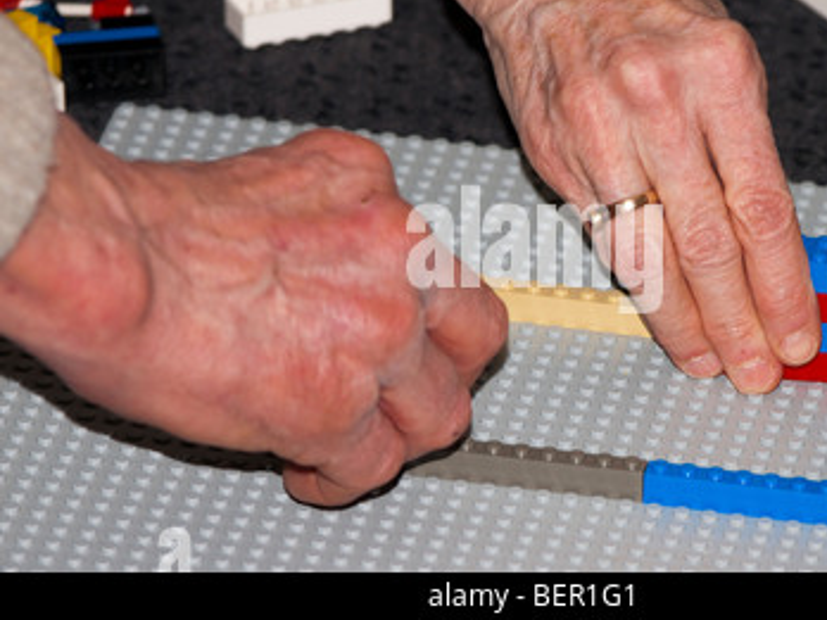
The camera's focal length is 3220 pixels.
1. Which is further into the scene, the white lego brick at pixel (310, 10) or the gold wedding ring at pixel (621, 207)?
The white lego brick is farther.
